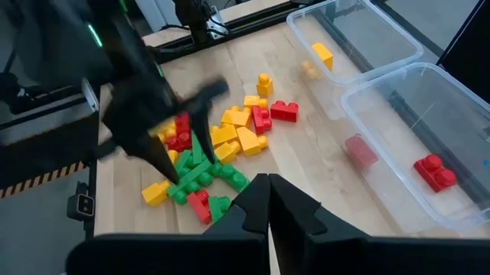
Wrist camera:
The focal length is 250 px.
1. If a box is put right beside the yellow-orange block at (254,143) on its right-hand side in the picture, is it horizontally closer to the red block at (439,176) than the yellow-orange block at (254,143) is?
Yes.
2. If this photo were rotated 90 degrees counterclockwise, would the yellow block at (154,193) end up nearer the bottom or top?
Bottom.
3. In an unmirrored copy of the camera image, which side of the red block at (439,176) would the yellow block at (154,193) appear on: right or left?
Left.
